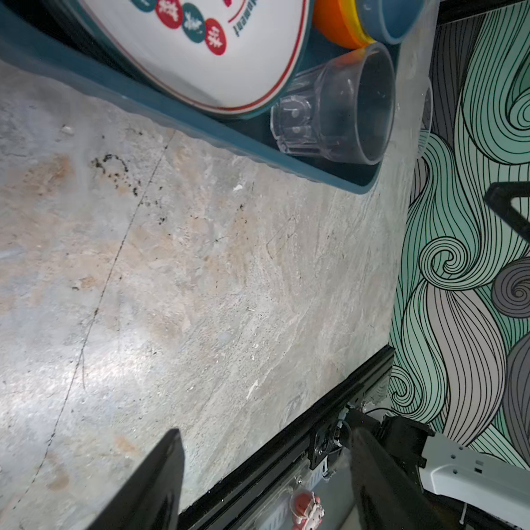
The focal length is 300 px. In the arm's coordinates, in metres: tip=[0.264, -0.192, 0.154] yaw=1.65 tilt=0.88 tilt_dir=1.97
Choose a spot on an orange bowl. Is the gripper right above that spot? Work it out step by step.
Orange bowl: at (336, 23)
Where the gripper would land: (86, 322)
Error right in the picture ≈ 0.199 m
Error up in the picture ≈ 0.209 m
Picture right, in the arm's axes = (cos(yaw), sin(yaw)) = (cos(1.65), sin(1.65)) = (-0.079, 0.997)
Picture up, in the arm's axes = (-sin(yaw), cos(yaw)) = (-0.997, -0.079)
Move = error right × picture right + error up × picture up = 0.199 × (-0.079, 0.997) + 0.209 × (-0.997, -0.079) = (-0.224, 0.182) m
Goal = tip + move = (0.264, -0.192) + (-0.224, 0.182) = (0.040, -0.010) m
Distance to move = √((-0.224)² + 0.182²) = 0.289 m
Lined up (within 0.02 m)? 0.289 ≥ 0.02, so no
